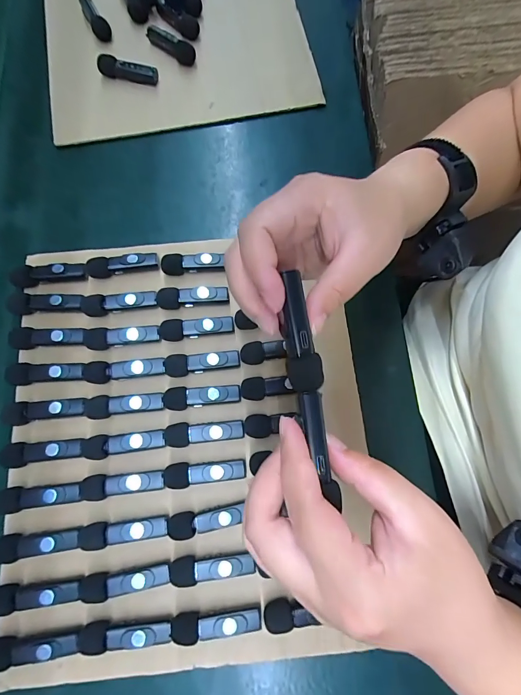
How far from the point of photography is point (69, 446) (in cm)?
29.0

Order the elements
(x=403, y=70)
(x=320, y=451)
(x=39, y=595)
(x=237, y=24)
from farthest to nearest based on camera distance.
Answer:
(x=237, y=24)
(x=403, y=70)
(x=39, y=595)
(x=320, y=451)

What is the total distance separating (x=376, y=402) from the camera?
31.6 cm

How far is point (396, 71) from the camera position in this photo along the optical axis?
0.549 m

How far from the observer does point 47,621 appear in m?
0.265

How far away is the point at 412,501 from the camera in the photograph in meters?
0.166

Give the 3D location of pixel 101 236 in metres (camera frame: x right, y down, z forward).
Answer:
(-0.158, -0.110, 0.353)

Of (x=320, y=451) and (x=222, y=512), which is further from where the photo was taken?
(x=222, y=512)

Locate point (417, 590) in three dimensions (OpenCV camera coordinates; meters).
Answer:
(0.062, 0.096, 0.141)

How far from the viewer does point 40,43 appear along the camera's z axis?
1.348 feet

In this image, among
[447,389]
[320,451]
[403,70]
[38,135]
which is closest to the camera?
[320,451]

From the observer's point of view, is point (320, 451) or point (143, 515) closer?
point (320, 451)

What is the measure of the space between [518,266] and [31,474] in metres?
0.385

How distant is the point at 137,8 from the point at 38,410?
470 millimetres

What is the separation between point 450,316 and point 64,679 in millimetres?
429

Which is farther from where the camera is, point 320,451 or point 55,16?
point 55,16

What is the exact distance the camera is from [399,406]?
0.317 metres

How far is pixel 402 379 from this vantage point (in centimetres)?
32.2

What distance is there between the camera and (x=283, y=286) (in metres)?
0.179

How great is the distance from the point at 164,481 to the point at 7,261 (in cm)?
26.4

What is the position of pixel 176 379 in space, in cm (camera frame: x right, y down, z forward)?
(-7.3, 2.7, 30.8)

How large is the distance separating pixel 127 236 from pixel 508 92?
0.352m

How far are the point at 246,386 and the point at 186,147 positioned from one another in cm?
26.7
